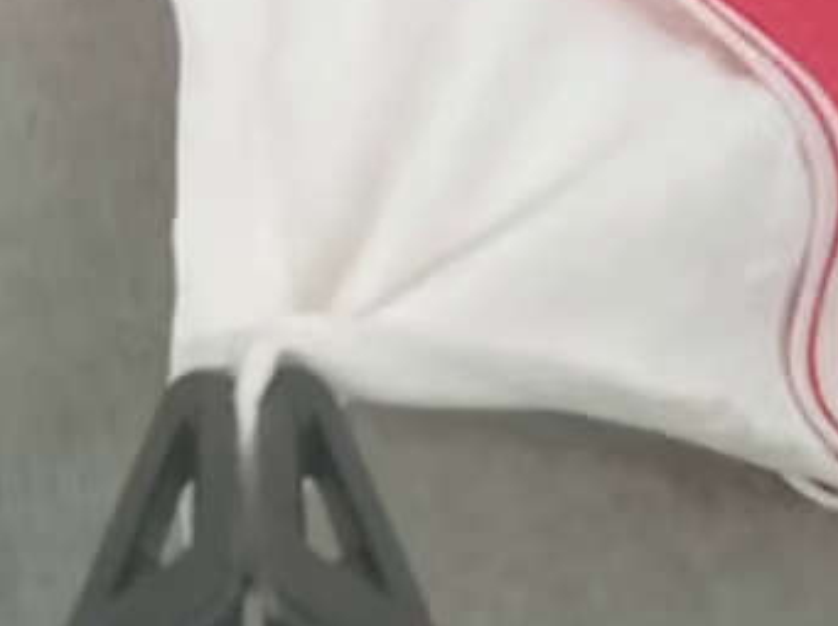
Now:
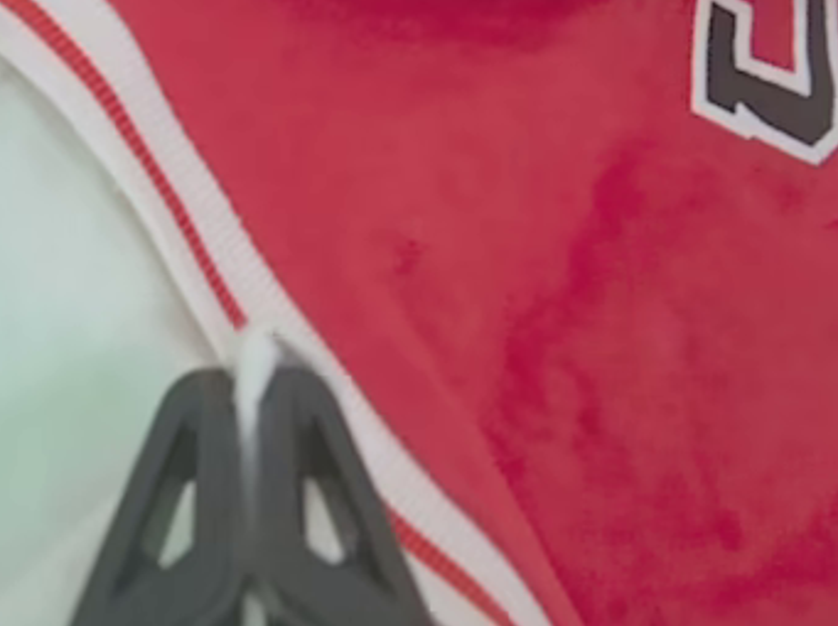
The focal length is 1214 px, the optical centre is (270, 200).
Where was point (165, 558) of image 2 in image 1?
on the gripper
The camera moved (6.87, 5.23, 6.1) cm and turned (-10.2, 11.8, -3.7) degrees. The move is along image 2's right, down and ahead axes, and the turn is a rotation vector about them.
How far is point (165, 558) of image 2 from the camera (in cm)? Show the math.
Match in image 1: it moves with the camera, so can't triangulate
Depth by eye ≈ 8.0 cm
